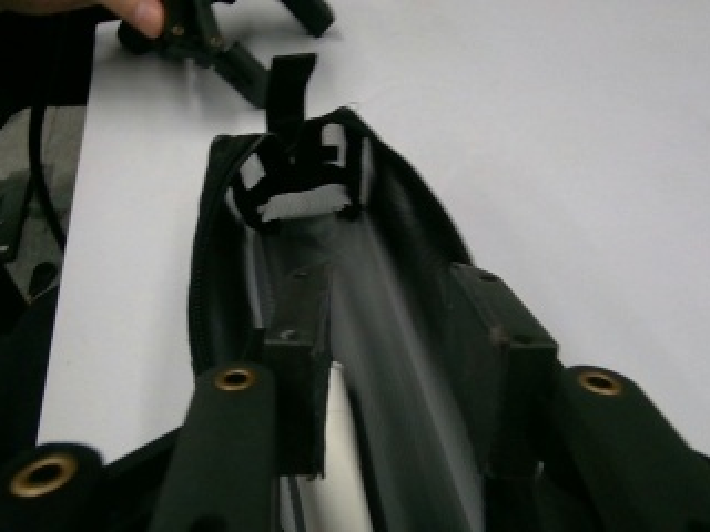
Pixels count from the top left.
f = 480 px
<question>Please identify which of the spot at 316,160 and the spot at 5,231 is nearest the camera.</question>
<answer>It looks like the spot at 316,160 is nearer.</answer>
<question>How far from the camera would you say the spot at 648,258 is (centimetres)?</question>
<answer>22.0 cm, roughly.</answer>
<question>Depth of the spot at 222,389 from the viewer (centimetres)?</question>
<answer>6.9 cm, roughly.</answer>
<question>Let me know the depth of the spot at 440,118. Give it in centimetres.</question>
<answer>That's 29.2 cm.</answer>
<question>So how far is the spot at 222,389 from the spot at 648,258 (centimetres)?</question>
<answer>Best guess: 21.5 cm.</answer>
